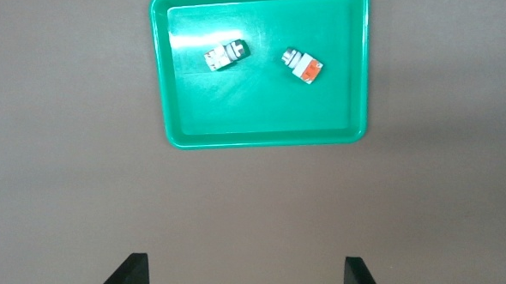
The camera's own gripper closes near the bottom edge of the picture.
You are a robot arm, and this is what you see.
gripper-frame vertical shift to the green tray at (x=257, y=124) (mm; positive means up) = 70
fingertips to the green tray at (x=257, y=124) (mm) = 427
